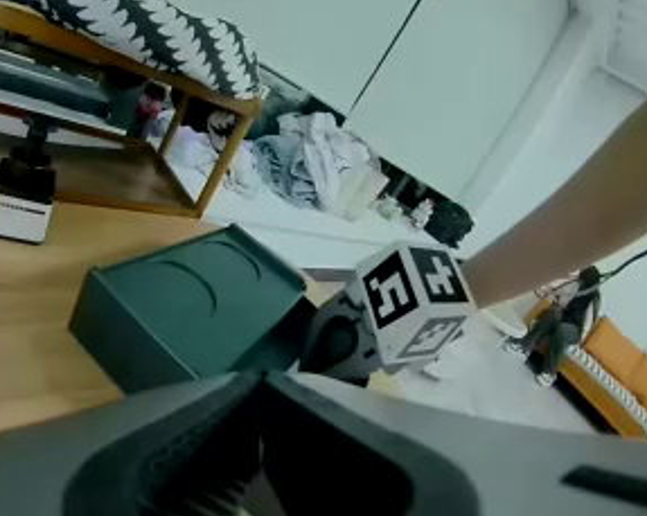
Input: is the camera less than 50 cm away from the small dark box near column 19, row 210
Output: Yes
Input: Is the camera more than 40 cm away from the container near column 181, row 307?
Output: No
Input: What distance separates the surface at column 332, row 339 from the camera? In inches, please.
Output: 15.1 in
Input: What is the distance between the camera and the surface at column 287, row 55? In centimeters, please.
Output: 99.9 cm
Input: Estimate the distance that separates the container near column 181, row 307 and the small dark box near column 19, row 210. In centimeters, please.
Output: 20.7 cm
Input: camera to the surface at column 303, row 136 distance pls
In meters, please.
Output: 1.262 m
